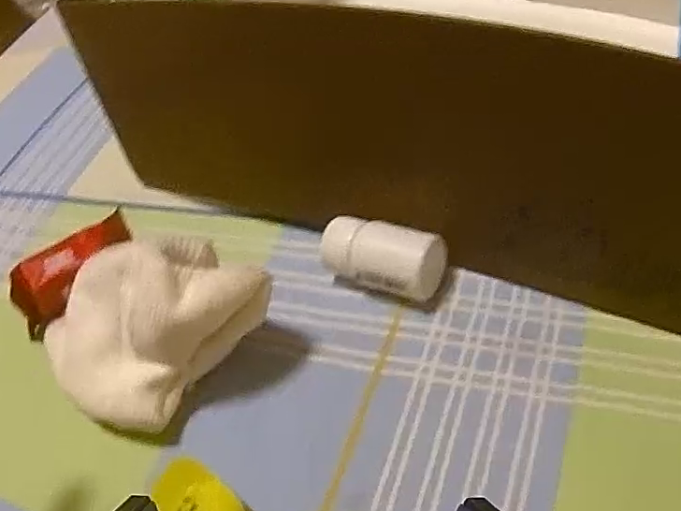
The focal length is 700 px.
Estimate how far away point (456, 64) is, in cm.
20.8
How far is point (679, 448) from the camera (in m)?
0.22
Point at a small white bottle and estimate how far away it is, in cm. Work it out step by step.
Location: (379, 255)
Opposite edges: (322, 236), (443, 274)
Span in the image = sqrt((443 - 322)^2 + (274 - 236)^2) = 127 px
True span ≈ 5.2 cm
Distance = focal length * true span / span in the image = 700 * 5.2 / 127 = 28.7 cm
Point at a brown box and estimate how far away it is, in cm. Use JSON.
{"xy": [446, 39], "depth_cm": 20.2}
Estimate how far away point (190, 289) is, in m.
0.24
